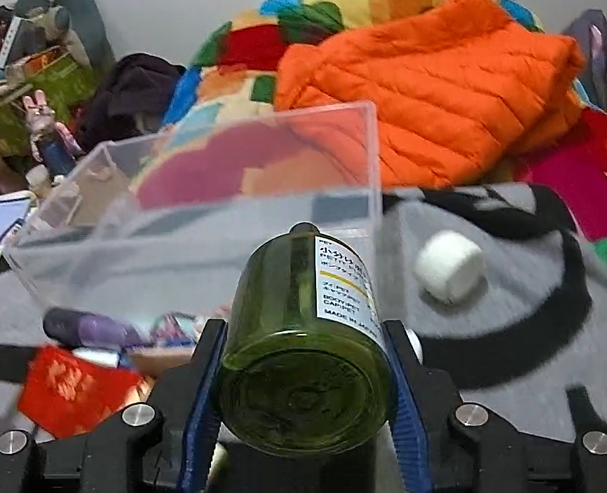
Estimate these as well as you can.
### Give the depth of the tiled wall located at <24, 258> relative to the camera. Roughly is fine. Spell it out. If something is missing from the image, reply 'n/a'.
n/a

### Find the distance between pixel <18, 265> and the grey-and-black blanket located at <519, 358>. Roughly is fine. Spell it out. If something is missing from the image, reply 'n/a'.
thirty-three centimetres

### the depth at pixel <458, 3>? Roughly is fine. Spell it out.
fifty-eight centimetres

